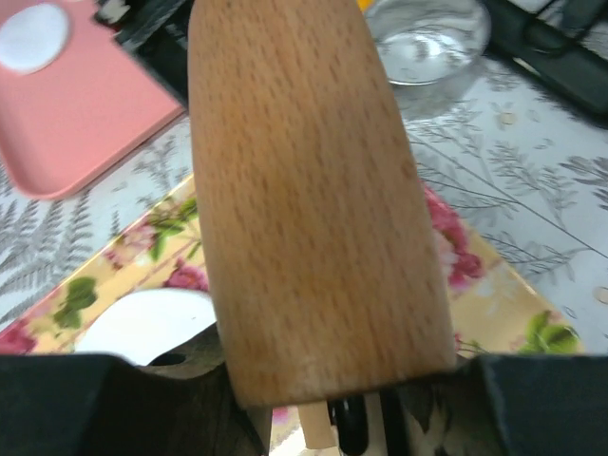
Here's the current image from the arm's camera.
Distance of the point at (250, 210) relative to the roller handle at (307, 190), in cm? Approximately 1.0cm.
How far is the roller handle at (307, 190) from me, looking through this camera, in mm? Approximately 67mm.
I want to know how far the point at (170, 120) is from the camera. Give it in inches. Approximately 10.8in.
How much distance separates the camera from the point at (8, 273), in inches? Approximately 10.6in.
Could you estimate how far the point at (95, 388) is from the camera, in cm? Approximately 3.3cm.
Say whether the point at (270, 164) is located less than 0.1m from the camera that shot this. Yes.
